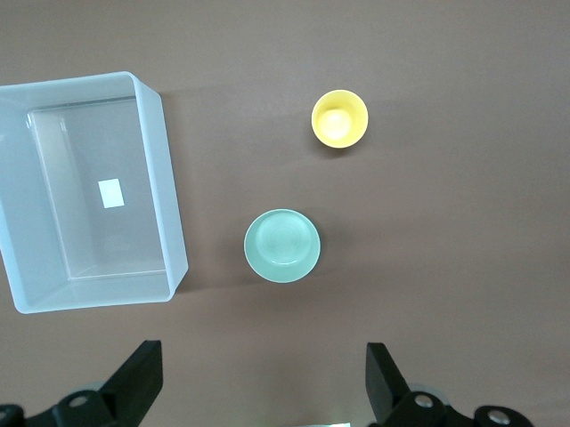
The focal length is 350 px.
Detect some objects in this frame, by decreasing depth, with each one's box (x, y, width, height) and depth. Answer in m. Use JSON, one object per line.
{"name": "teal bowl", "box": [244, 209, 77, 74], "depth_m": 0.584}
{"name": "light blue plastic bin", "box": [0, 72, 188, 241], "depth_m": 0.582}
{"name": "yellow cup", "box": [312, 90, 56, 59], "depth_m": 0.531}

